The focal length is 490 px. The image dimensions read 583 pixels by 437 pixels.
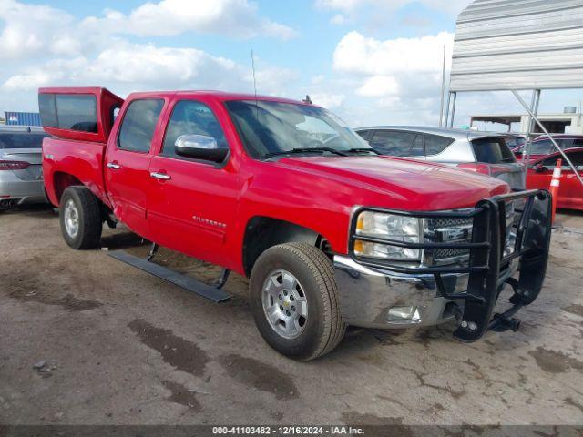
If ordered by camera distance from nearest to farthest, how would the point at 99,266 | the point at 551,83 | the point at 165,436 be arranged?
1. the point at 165,436
2. the point at 99,266
3. the point at 551,83

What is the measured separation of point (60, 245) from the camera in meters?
6.12

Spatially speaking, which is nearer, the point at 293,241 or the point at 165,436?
the point at 165,436

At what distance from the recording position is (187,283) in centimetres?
404

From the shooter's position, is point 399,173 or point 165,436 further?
point 399,173

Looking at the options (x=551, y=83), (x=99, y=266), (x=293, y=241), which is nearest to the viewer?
(x=293, y=241)

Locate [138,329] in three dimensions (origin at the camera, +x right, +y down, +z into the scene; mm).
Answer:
(-1169, 843, 3693)

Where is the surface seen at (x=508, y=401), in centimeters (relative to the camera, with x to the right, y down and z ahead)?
(129, 109, 288)

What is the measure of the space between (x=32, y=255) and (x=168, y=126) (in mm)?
2652

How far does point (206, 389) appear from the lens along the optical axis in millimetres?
2877

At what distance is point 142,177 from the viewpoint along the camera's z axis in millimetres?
4406

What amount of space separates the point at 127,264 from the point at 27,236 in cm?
247

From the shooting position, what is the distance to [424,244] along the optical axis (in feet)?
8.95

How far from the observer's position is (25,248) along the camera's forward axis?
5.91 m

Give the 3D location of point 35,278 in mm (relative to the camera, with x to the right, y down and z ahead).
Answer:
(-2544, 594, 4828)

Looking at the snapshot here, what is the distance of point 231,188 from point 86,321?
157 centimetres

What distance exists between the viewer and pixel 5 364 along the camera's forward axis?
309 cm

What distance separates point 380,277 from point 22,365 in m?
2.32

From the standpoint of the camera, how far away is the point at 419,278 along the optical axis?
9.14 feet

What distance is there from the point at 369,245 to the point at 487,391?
1.18 meters

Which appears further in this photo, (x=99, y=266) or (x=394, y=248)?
(x=99, y=266)

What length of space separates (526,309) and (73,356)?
149 inches

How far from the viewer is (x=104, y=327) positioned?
3703 millimetres
